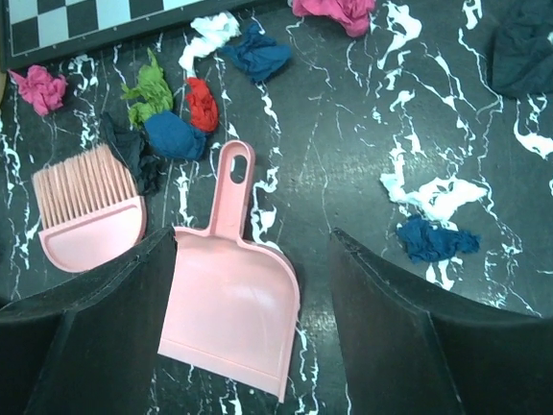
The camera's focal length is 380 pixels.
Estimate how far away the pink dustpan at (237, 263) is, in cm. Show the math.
Real size ≈ 19.9 cm
Endpoints: (222, 376), (253, 150)
Size in the image = sqrt((253 - 222)^2 + (376 - 150)^2) = 228 px
Depth = focal length * real size / size in the image = 380 * 19.9 / 228 = 33.2 cm
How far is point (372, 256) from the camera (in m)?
0.111
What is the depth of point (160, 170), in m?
0.359
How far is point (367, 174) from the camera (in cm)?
31.0
